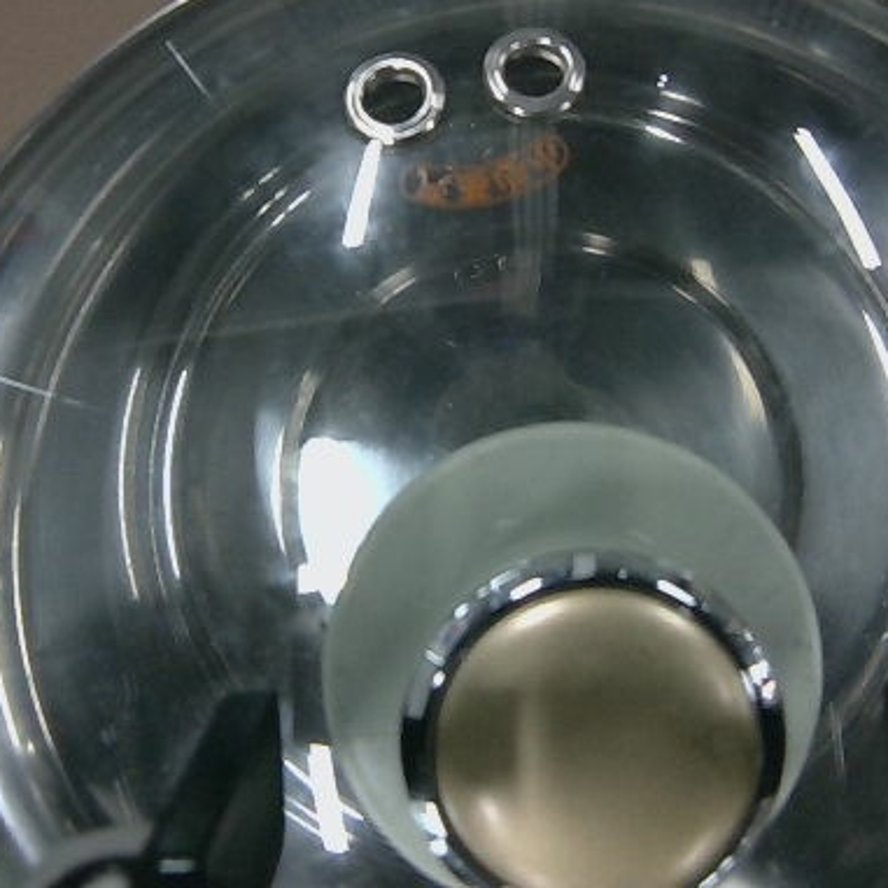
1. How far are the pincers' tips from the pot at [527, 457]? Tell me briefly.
The gap between the jaw tips and the pot at [527, 457] is about 4.4 cm.
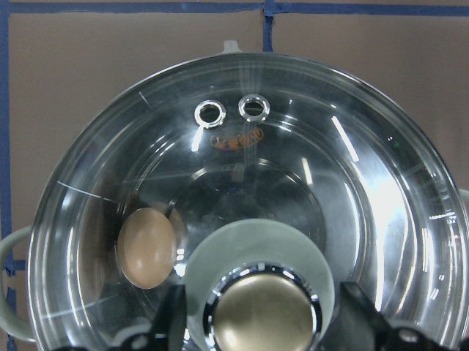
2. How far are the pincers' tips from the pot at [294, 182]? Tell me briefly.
The gap between the jaw tips and the pot at [294, 182] is about 12.8 cm.
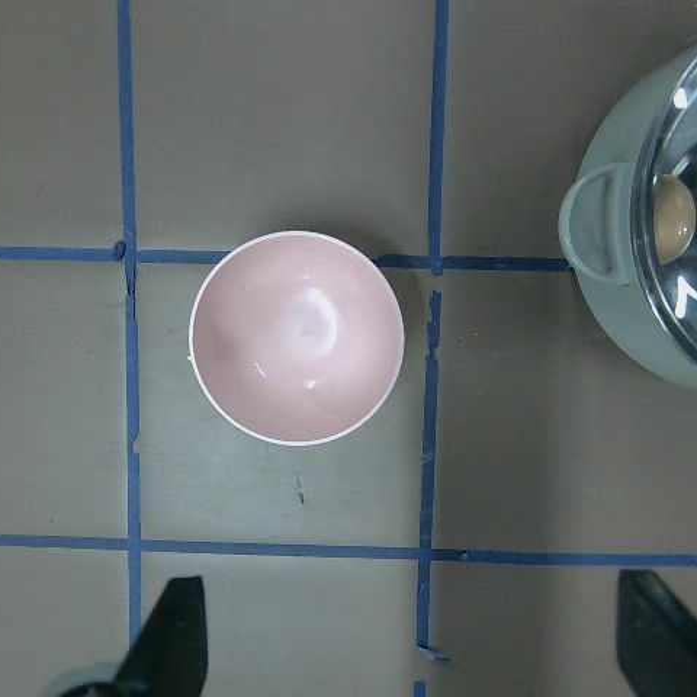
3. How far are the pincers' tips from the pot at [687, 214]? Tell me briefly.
The gap between the jaw tips and the pot at [687, 214] is about 37.7 cm.
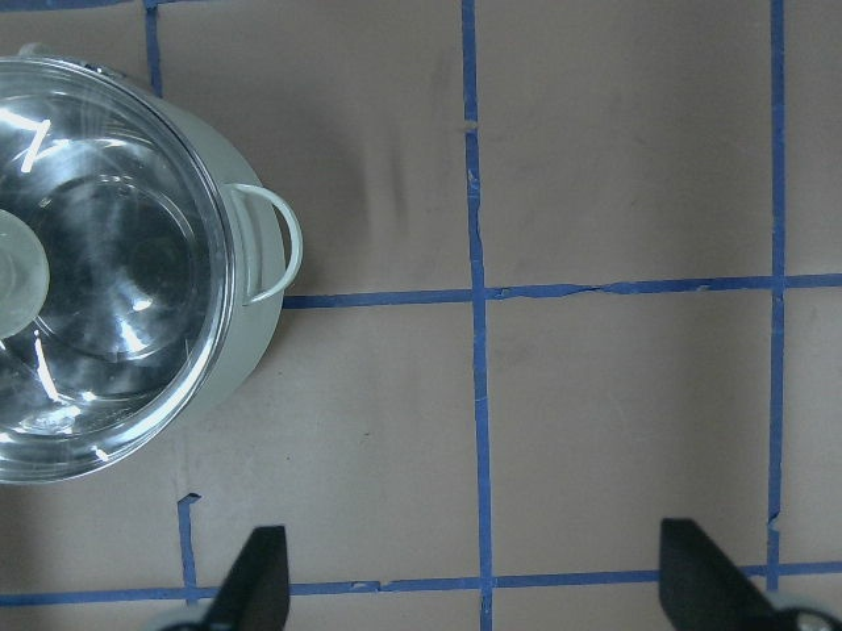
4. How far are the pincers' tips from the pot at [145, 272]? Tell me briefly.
The gap between the jaw tips and the pot at [145, 272] is about 36.2 cm.
